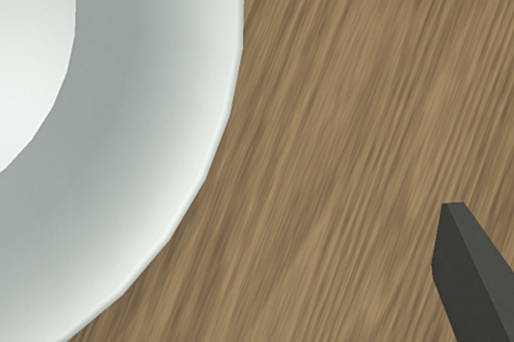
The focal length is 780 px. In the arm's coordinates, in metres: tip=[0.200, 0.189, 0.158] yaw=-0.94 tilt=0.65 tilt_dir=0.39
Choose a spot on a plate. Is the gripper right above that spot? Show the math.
Plate: pixel (5, 91)
Where the gripper would land, going straight down: (102, 206)
Offset right in the picture ≈ -0.029 m
Offset up in the picture ≈ 0.038 m
Picture right, in the arm's axes = (cos(yaw), sin(yaw)) = (cos(-0.94), sin(-0.94)) = (0.590, -0.808)
Picture up, in the arm's axes = (-sin(yaw), cos(yaw)) = (0.808, 0.590)
Move = offset right × picture right + offset up × picture up = -0.029 × (0.590, -0.808) + 0.038 × (0.808, 0.590) = (0.014, 0.046) m
New position = tip + move = (0.200, 0.189) + (0.014, 0.046) = (0.214, 0.235) m
Length of the move = √(0.014² + 0.046²) = 0.048 m
Lined up (within 0.02 m)? 0.048 ≥ 0.02, so no
